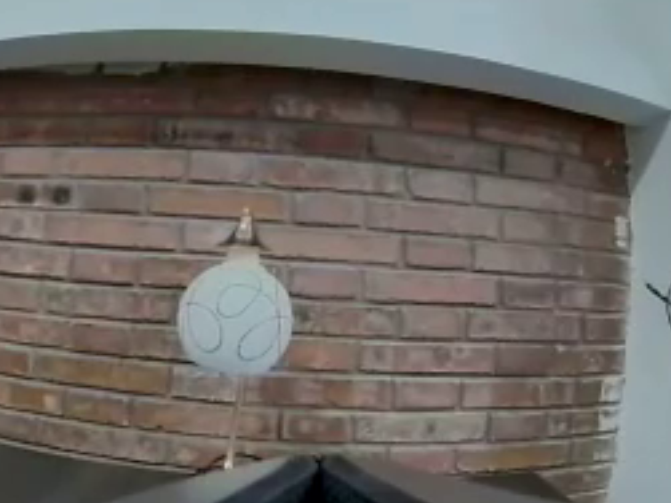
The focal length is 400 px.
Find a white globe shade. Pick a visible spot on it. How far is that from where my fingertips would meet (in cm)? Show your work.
Where the fingertips would meet: pixel (347, 451), depth: about 11.0 cm
White globe shade: pixel (233, 314), depth: about 40.8 cm
Ahead = object depth - fingertip depth = 40.8 - 11.0 = 29.8 cm
Right of the fingertips: about -9.6 cm
Down from the fingertips: about -0.4 cm
Straight-line distance = sqrt(ahead^2 + right^2 + down^2) = sqrt(29.8^2 + (-9.6)^2 + (-0.4)^2) = 31.3 cm
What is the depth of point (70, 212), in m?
0.623
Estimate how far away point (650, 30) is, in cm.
57.2
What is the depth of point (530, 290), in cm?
67.0
